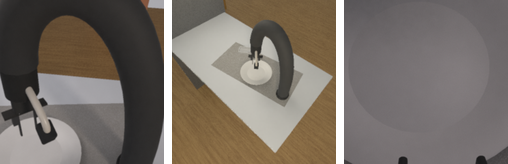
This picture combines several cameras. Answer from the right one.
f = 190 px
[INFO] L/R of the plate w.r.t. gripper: left
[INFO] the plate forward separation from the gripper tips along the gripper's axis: 0.105 metres
